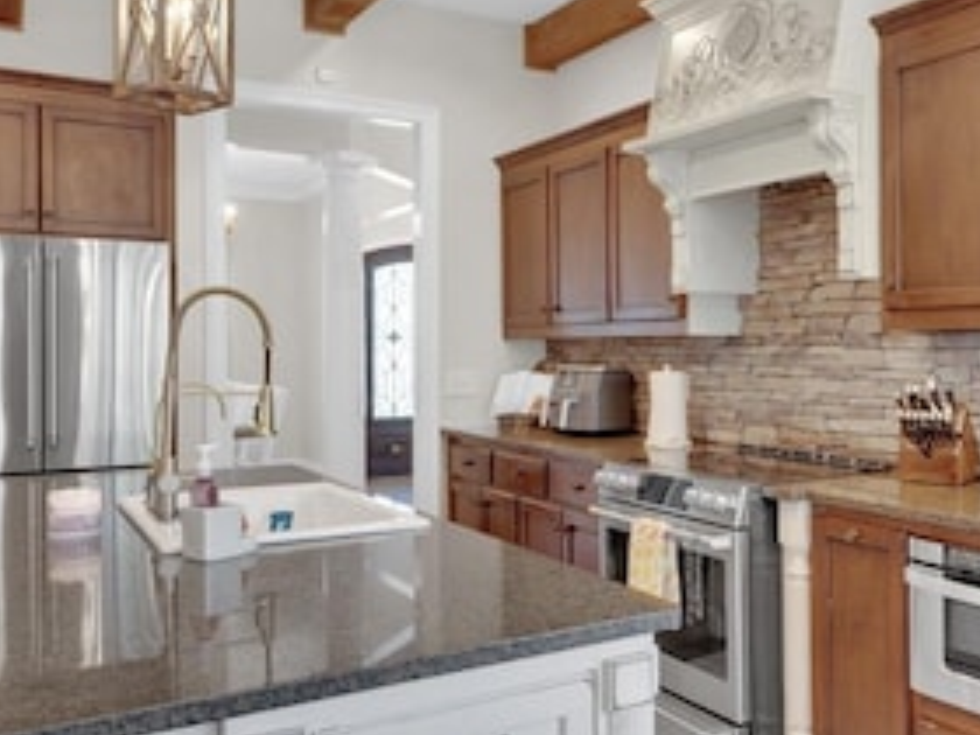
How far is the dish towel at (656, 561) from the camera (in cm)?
337.5
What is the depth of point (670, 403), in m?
4.13
